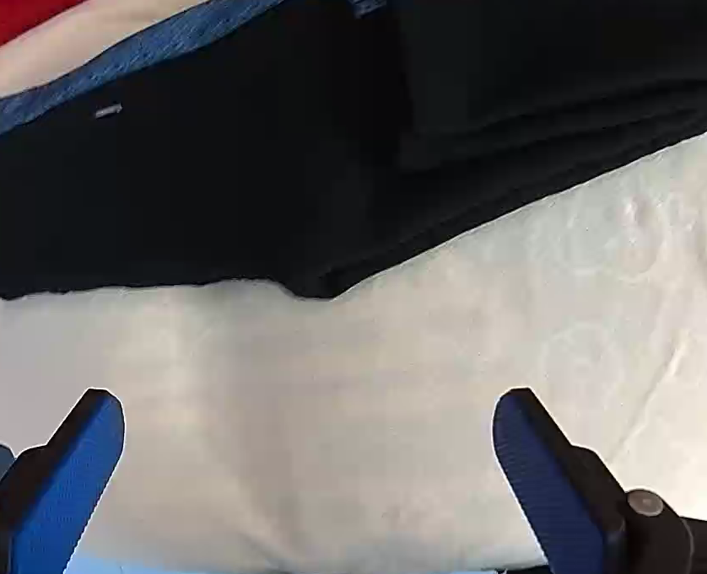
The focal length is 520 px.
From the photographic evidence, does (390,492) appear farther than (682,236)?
Yes

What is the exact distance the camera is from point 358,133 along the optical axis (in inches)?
10.80

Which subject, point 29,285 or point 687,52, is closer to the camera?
point 687,52

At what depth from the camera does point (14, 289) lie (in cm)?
35.7

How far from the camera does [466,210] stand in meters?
0.261

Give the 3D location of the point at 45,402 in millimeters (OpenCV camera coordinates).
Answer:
(-255, 101, 375)

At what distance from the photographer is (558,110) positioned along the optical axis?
9.06 inches

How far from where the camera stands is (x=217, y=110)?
0.319 metres

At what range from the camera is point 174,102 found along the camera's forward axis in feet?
1.089

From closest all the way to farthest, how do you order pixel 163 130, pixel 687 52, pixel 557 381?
pixel 687 52 < pixel 557 381 < pixel 163 130

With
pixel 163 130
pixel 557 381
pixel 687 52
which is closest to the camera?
pixel 687 52

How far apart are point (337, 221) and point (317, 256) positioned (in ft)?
0.072

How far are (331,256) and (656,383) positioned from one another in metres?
0.196

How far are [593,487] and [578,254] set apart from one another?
20.4cm

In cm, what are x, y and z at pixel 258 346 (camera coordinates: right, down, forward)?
(-6.0, 3.8, 32.5)

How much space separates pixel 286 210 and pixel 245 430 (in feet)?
0.486

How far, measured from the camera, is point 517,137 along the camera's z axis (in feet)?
0.786

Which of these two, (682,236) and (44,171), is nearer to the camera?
(682,236)

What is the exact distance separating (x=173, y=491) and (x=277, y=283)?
17.9cm

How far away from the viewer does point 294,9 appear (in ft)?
0.984

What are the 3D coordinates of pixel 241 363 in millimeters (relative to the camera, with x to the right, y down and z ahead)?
(-72, 50, 330)

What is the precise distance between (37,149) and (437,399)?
14.25 inches

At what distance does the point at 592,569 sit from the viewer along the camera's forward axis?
0.070 m
